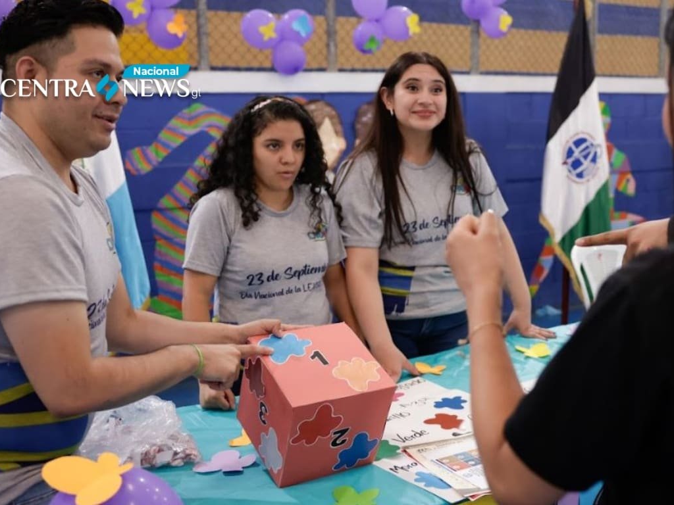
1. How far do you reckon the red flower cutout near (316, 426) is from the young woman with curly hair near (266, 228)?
Roughly 0.90 m in a straight line.
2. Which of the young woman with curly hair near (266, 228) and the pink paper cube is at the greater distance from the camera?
The young woman with curly hair sits farther back.
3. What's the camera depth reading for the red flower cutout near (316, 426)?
2.10 m, roughly.
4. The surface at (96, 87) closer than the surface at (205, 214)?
yes
